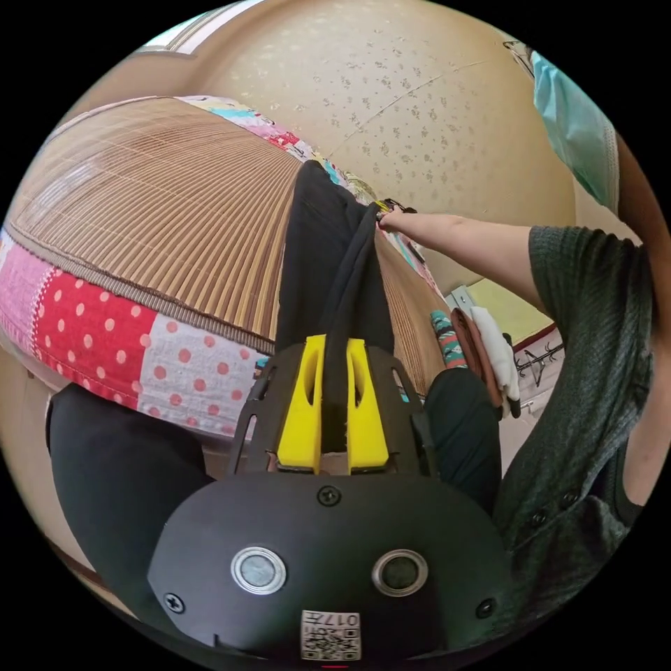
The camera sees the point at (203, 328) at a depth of 13 cm.
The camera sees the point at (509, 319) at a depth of 173 cm.
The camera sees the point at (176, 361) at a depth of 11 cm.
